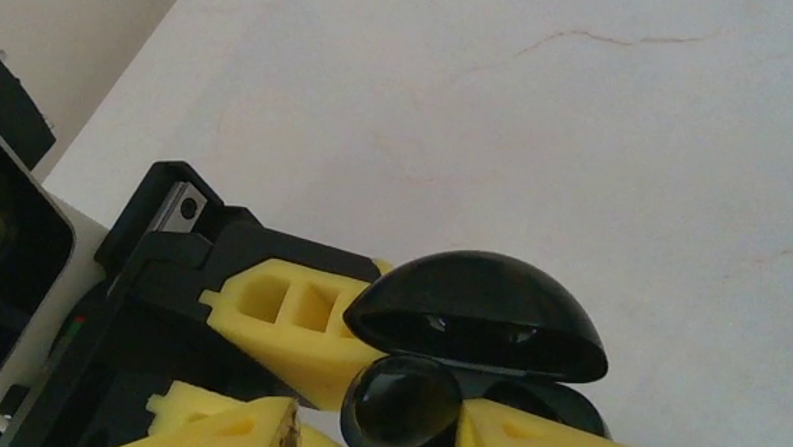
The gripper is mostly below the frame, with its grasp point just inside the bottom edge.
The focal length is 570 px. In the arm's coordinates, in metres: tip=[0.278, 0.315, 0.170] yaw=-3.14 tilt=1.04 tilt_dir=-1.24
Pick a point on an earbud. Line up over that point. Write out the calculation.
Earbud: pixel (403, 404)
Where the gripper would land: (386, 428)
Error right in the picture ≈ 0.004 m
Error up in the picture ≈ 0.004 m
Picture right, in the arm's axes = (cos(yaw), sin(yaw)) = (cos(-3.14), sin(-3.14)) = (-1.000, -0.002)
Picture up, in the arm's axes = (-sin(yaw), cos(yaw)) = (0.002, -1.000)
Move = error right × picture right + error up × picture up = 0.004 × (-1.000, -0.002) + 0.004 × (0.002, -1.000) = (-0.004, -0.004) m
Goal = tip + move = (0.278, 0.315) + (-0.004, -0.004) = (0.274, 0.311) m
Length of the move = √((-0.004)² + (-0.004)²) = 0.006 m
Lined up already (within 0.02 m)? 0.006 < 0.02, so yes
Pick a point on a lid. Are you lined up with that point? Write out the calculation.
Lid: pixel (478, 307)
Where the gripper would land: (386, 428)
Error right in the picture ≈ 0.020 m
Error up in the picture ≈ 0.017 m
Picture right, in the arm's axes = (cos(yaw), sin(yaw)) = (cos(-3.14), sin(-3.14)) = (-1.000, -0.002)
Picture up, in the arm's axes = (-sin(yaw), cos(yaw)) = (0.002, -1.000)
Move = error right × picture right + error up × picture up = 0.020 × (-1.000, -0.002) + 0.017 × (0.002, -1.000) = (-0.020, -0.017) m
Goal = tip + move = (0.278, 0.315) + (-0.020, -0.017) = (0.258, 0.298) m
Length of the move = √((-0.020)² + (-0.017)²) = 0.026 m
Lined up (within 0.02 m)? 0.026 ≥ 0.02, so no
